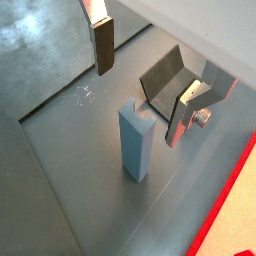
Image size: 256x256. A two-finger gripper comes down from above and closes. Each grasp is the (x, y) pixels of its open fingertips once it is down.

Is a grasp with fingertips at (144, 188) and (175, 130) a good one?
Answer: No

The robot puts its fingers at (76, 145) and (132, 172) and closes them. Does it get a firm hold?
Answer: No

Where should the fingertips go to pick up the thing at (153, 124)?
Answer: [[111, 119], [163, 153]]

